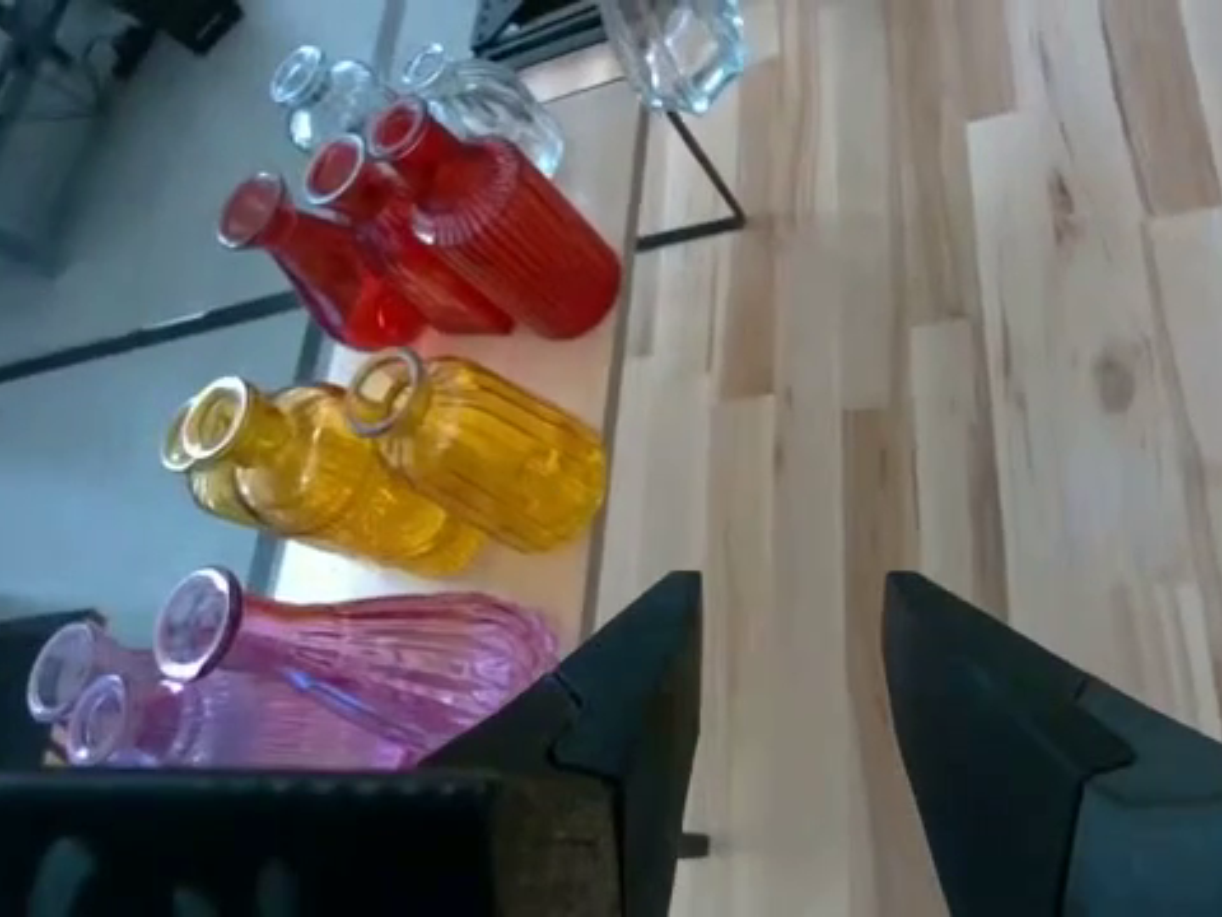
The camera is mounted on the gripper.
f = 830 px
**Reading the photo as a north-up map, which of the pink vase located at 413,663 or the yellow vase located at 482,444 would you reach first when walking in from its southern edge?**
The pink vase.

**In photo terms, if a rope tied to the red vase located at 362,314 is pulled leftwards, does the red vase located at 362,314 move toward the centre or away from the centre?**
Away from the centre.

